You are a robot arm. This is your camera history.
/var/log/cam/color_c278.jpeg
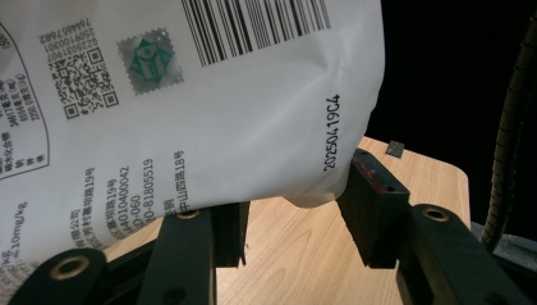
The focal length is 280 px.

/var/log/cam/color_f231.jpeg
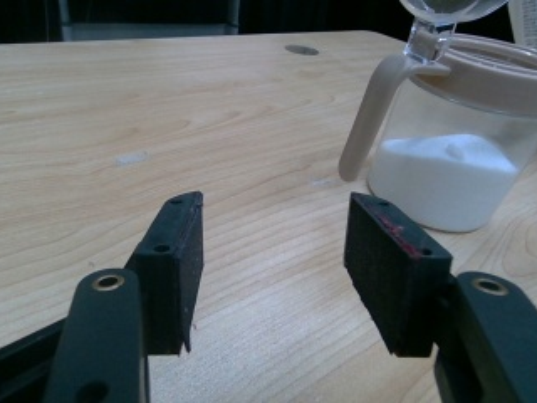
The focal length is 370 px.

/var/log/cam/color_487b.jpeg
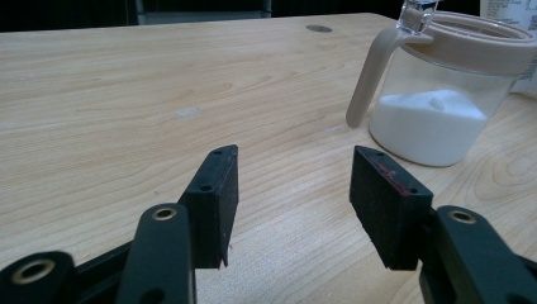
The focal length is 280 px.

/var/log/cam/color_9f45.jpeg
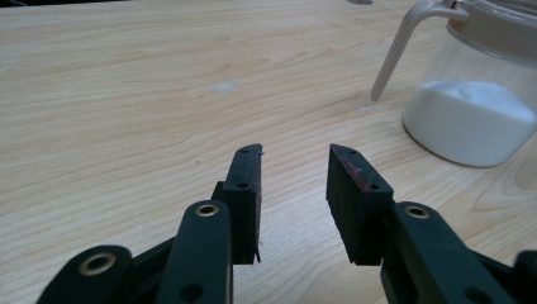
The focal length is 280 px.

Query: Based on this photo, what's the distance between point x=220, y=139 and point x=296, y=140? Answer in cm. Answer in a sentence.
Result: The distance of point x=220, y=139 from point x=296, y=140 is about 5.5 centimetres.
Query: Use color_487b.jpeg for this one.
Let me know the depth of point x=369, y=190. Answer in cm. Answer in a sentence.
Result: From where the picture was taken, point x=369, y=190 is about 8.9 centimetres away.
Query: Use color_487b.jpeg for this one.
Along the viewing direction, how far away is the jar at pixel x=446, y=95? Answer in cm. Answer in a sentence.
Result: Measured from the camera, the jar at pixel x=446, y=95 is 17.8 centimetres away.
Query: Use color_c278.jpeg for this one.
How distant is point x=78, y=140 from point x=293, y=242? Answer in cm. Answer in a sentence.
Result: The estimated distance from point x=78, y=140 to point x=293, y=242 is 19.7 centimetres.
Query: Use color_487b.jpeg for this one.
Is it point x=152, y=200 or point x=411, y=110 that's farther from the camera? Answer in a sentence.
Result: When point x=152, y=200 and point x=411, y=110 are compared by camera distance, the farther is point x=411, y=110.
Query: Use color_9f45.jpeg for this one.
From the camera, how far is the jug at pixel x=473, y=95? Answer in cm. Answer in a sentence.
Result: The camera depth at the jug at pixel x=473, y=95 is 18.0 centimetres.
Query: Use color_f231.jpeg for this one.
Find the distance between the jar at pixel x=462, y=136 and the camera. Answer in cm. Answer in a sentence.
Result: Measured from the camera, the jar at pixel x=462, y=136 is 19.3 centimetres away.
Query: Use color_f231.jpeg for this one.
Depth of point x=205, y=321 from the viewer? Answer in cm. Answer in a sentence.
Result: Measured from the camera, point x=205, y=321 is 14.8 centimetres away.
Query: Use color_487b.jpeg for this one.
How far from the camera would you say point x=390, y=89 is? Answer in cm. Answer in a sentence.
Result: The estimated depth of point x=390, y=89 from the camera is 20.8 centimetres.
